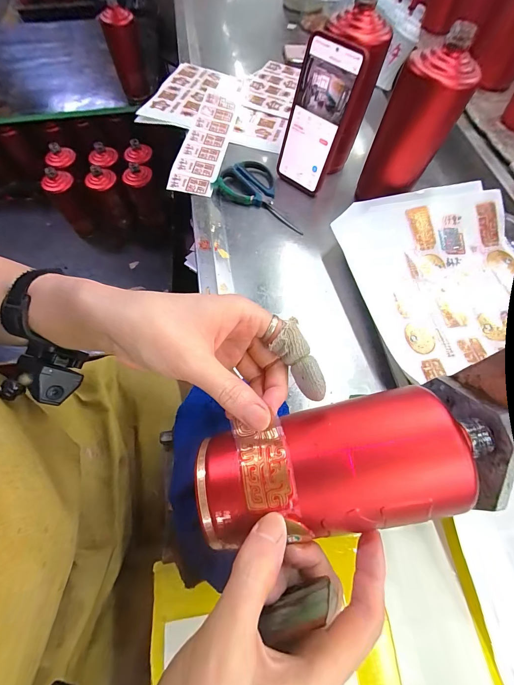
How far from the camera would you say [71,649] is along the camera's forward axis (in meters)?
0.249

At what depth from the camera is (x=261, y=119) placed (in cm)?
56.5

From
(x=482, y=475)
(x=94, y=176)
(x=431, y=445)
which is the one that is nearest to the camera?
(x=431, y=445)

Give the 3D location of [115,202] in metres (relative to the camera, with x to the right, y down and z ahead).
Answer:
(-0.405, -0.398, 0.842)

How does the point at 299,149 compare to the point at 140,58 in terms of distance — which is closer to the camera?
the point at 299,149

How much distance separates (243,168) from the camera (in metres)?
0.479

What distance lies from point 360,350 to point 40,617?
352mm

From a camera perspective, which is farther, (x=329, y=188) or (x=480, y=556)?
(x=329, y=188)

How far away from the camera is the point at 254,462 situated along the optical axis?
0.607 ft

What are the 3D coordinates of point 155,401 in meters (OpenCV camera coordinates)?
(-0.133, 0.078, 0.388)

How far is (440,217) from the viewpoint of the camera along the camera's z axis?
417 mm

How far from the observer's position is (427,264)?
406 millimetres

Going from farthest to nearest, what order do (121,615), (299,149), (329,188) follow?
1. (329,188)
2. (299,149)
3. (121,615)

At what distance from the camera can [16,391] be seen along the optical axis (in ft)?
0.728

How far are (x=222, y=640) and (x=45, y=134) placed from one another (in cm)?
122.8

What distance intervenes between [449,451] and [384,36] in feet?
1.601

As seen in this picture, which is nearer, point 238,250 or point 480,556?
point 480,556

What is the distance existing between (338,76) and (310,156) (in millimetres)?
93

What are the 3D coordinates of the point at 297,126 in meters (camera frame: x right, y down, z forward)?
(0.059, -0.312, 0.428)

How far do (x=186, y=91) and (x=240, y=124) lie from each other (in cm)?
14.2

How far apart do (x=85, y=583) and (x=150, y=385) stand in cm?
21.0

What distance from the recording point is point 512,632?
244mm

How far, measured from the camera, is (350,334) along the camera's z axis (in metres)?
0.375
